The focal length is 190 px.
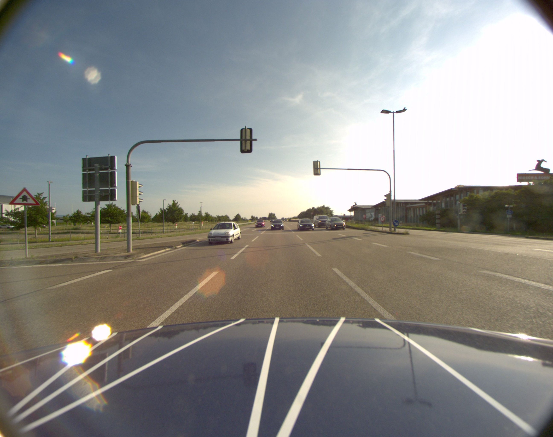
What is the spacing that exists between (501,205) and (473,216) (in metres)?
4.17

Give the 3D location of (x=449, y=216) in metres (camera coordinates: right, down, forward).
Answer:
(27.22, -0.66, 30.81)

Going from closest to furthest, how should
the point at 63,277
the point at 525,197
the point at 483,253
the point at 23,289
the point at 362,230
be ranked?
the point at 23,289
the point at 63,277
the point at 483,253
the point at 362,230
the point at 525,197

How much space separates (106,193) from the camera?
376 inches

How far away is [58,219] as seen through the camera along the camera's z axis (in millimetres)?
32563

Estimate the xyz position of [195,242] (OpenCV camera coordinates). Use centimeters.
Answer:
(-603, 163, 1435)

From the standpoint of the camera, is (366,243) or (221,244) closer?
(366,243)

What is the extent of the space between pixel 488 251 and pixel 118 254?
17.2m

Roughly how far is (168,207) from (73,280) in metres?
50.3

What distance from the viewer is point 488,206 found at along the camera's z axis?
83.2ft

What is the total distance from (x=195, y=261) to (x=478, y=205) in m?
36.2

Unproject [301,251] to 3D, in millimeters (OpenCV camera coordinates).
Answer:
(1203, 1528, 9646)

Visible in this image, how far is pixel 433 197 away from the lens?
47189 millimetres

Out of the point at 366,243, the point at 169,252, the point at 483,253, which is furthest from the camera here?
the point at 366,243

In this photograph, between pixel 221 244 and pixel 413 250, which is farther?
pixel 221 244

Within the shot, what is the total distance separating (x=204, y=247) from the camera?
11.9 meters

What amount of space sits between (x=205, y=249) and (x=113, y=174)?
5.76 m

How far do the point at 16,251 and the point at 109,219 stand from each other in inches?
1650

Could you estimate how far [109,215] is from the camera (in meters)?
48.3

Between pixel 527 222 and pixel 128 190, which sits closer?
pixel 128 190

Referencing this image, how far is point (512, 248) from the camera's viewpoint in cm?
944

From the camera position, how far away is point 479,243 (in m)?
11.1

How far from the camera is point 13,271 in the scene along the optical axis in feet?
23.7
